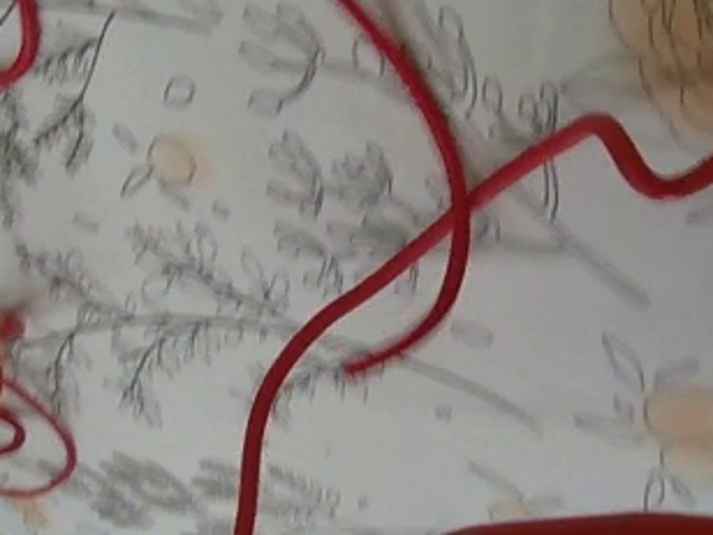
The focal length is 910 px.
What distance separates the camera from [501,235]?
0.136 m

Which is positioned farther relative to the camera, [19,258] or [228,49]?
[19,258]

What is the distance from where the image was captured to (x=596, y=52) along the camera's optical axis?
11.6 cm

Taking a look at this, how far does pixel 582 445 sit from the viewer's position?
15.1cm

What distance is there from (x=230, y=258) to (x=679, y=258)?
2.99 inches

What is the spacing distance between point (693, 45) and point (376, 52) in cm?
4.2

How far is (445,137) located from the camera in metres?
0.131

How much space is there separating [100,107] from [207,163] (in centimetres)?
2.2

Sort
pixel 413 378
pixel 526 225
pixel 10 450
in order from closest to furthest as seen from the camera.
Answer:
1. pixel 526 225
2. pixel 413 378
3. pixel 10 450

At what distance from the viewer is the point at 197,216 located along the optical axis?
0.523 ft

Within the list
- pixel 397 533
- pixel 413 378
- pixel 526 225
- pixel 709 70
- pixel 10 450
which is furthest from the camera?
pixel 10 450

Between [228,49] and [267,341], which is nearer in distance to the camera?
[228,49]

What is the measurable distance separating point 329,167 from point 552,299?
0.040 m

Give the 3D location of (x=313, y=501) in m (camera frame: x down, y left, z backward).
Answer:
(0.049, 0.009, -0.188)

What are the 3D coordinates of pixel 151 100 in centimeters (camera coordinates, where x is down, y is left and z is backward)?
(-2.8, 3.4, -15.0)

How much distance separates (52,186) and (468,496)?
0.321 ft

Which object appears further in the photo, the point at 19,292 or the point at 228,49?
the point at 19,292

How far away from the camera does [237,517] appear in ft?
0.665

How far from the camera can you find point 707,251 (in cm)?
12.4

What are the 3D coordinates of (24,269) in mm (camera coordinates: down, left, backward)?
(0, 69, -188)

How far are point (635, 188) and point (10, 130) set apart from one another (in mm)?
112

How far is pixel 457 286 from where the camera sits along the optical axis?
144mm

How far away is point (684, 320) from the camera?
0.131 meters
